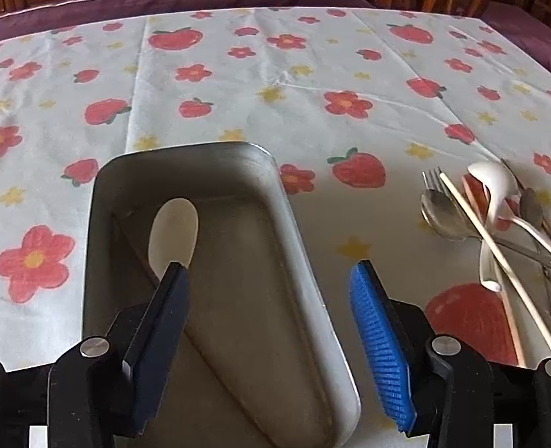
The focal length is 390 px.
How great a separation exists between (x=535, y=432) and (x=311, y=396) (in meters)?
0.169

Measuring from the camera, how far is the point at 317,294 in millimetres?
197

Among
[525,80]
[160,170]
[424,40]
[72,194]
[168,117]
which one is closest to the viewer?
[160,170]

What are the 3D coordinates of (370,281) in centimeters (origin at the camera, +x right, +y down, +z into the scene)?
(2.7, 1.7, 10.9)

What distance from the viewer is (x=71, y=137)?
13.82 inches

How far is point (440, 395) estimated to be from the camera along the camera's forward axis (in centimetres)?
7.2

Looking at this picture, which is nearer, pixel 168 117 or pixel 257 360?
pixel 257 360

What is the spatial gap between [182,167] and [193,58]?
25.8cm

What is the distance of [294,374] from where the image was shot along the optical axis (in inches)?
8.69

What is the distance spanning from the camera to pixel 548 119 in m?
0.427

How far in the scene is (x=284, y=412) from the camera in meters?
0.206

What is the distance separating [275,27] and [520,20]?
103.9 cm

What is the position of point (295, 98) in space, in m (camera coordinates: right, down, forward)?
(0.022, -0.135, 0.409)

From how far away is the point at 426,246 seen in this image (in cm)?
28.7

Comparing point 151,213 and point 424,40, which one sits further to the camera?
point 424,40

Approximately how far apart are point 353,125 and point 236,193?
0.510ft

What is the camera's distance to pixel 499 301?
10.02 inches

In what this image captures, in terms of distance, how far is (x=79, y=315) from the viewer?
23.3 centimetres

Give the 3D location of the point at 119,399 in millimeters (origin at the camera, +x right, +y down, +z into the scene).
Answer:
(-31, 37, 71)

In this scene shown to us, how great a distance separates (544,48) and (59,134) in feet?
3.846

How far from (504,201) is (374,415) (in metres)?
0.229

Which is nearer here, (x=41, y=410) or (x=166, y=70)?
(x=41, y=410)

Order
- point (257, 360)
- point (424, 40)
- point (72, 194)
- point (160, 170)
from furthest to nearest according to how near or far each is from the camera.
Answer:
point (424, 40) → point (72, 194) → point (160, 170) → point (257, 360)
